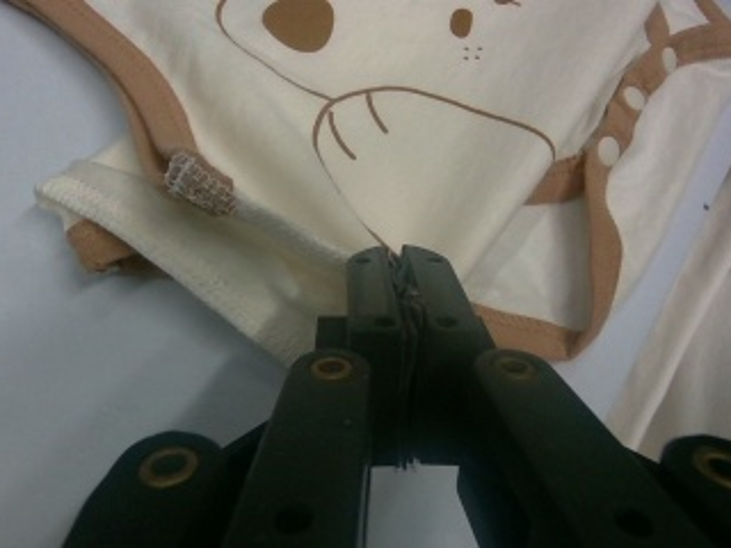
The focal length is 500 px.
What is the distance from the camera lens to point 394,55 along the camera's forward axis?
149 mm

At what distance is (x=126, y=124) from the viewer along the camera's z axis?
0.414 feet

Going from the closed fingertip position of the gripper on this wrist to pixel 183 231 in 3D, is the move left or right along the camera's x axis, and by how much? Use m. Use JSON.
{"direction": "left", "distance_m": 0.041}

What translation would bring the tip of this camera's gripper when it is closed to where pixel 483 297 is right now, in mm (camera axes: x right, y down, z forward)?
(25, 0, 18)

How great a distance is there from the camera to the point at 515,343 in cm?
12.7

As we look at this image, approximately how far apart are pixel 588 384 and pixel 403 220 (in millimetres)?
63

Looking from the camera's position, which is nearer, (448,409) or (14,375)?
(448,409)

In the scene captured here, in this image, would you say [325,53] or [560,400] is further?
[325,53]

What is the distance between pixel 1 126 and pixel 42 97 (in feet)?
0.042

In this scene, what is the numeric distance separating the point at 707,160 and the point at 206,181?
16.5 centimetres

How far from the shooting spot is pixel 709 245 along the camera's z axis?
0.189 m

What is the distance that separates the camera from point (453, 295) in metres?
0.092

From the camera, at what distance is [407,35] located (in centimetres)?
15.5

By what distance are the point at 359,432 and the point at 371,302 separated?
30 millimetres

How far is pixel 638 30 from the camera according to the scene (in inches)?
6.89

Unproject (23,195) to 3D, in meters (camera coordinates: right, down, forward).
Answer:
(-0.082, -0.019, 0.115)

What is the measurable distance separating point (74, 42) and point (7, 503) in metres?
0.113

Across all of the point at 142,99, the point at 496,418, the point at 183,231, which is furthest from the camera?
the point at 142,99

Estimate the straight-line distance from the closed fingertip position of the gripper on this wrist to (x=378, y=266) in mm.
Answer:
17

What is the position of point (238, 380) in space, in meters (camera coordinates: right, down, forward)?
(-0.028, 0.024, 0.109)

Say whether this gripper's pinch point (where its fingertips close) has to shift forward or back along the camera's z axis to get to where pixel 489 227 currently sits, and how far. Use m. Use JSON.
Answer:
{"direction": "forward", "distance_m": 0.021}

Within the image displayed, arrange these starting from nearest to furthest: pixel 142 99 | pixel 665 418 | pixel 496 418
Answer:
pixel 496 418
pixel 142 99
pixel 665 418

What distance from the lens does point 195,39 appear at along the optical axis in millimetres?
130

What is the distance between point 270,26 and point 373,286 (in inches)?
3.67

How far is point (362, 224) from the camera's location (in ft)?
0.361

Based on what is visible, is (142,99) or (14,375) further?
(142,99)

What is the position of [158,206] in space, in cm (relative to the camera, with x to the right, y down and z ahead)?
(-4.1, -1.3, 9.6)
